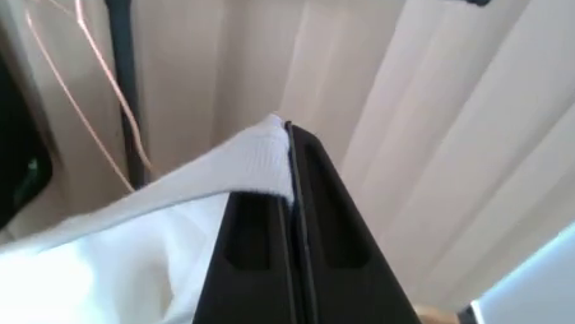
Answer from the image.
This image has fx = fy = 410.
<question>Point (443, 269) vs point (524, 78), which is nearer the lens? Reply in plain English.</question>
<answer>Point (524, 78) sits closer.</answer>
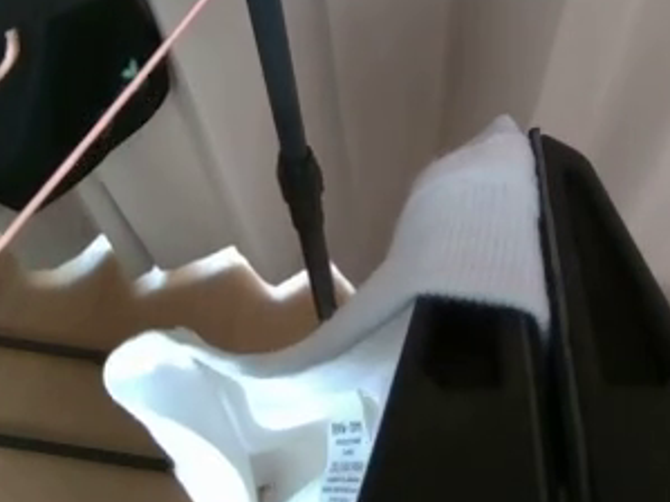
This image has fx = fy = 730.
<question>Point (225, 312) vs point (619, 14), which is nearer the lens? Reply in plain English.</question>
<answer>Point (619, 14) sits closer.</answer>
